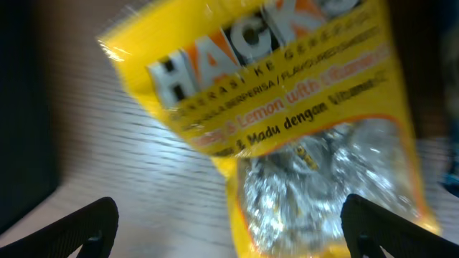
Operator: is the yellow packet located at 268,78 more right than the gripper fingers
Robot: Yes.
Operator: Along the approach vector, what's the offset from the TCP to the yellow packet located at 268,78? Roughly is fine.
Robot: 2 cm.
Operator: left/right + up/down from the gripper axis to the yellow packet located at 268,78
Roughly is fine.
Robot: Right: 2 cm / up: 5 cm.
